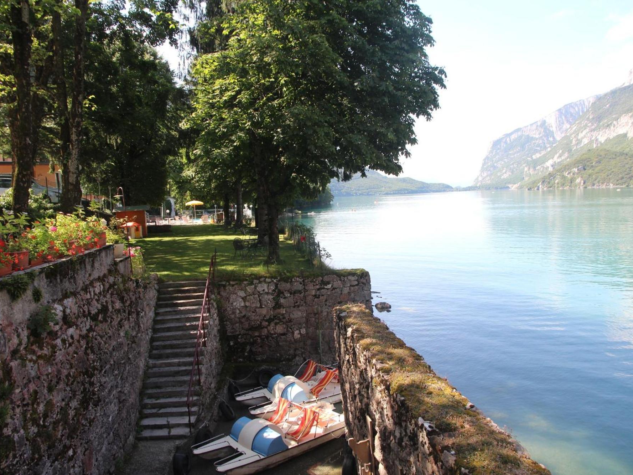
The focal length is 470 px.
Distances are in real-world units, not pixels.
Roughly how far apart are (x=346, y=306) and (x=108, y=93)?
16.1 metres

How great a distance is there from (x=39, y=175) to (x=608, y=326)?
37.5 meters

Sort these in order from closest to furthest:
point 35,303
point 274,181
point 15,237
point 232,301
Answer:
point 35,303, point 15,237, point 232,301, point 274,181

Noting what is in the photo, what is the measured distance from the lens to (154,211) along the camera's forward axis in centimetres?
6306

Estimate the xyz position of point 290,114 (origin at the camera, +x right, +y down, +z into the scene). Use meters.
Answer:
(-0.83, -3.98, 15.43)

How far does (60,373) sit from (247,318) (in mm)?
8003

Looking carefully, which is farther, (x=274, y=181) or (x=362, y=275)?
(x=274, y=181)

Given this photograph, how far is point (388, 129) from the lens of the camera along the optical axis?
16732mm

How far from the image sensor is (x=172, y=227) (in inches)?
1475

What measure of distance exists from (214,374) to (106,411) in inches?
184

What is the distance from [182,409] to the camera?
11328mm

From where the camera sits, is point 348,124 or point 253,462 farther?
point 348,124

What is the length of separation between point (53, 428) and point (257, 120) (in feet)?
41.6

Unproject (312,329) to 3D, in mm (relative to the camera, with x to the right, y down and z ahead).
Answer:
(-120, 3081, 15962)

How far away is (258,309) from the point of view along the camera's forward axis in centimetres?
1552

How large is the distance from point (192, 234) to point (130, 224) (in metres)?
8.19

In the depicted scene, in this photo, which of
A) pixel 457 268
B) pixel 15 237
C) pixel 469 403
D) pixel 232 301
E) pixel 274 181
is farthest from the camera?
pixel 457 268

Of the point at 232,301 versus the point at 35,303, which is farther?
the point at 232,301

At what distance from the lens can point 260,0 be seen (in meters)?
16.2

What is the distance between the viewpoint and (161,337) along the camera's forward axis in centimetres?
1286

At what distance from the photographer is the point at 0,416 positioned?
5966mm

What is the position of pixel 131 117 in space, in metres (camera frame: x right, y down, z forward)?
(-8.54, -5.56, 22.01)

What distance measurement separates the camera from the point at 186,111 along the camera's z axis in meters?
25.0
